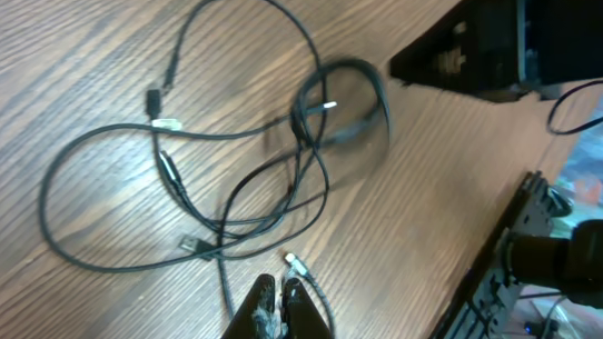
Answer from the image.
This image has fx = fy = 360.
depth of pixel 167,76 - 32 centimetres.
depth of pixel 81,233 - 28 centimetres.
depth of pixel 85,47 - 29 centimetres.
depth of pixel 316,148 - 40 centimetres.
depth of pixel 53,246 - 27 centimetres.
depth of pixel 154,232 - 31 centimetres.
